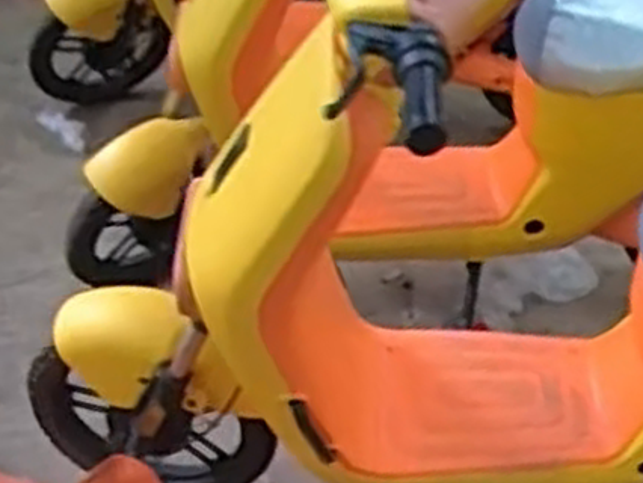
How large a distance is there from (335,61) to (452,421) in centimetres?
63.6

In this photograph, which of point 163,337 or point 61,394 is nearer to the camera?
point 163,337

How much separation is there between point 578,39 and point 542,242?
415 mm

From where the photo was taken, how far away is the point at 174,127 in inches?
70.81

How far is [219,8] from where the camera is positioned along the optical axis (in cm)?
164.3

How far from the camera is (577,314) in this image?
2.078 metres

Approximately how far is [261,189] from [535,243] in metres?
0.863

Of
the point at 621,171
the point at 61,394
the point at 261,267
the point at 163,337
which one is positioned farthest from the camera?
the point at 621,171

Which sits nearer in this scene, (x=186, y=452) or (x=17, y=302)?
(x=186, y=452)

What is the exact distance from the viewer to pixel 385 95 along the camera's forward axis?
46.56 inches

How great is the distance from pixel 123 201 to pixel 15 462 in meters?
0.440

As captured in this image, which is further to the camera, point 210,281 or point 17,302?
point 17,302

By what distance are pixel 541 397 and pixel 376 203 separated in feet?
1.644

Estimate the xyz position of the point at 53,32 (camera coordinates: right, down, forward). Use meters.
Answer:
(-0.470, -0.369, 2.056)

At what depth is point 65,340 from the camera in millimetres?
1526

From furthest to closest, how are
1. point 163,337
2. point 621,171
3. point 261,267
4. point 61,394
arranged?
1. point 621,171
2. point 61,394
3. point 163,337
4. point 261,267

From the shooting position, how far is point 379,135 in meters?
1.182

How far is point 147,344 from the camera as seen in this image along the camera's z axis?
1.472 m

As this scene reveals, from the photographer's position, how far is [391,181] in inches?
75.99

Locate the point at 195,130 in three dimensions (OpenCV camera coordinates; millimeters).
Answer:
(-197, -175, 1813)

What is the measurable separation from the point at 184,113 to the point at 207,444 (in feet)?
1.710

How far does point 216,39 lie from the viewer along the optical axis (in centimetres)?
168.9

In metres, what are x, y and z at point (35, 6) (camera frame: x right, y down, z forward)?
(-0.562, -0.464, 2.305)
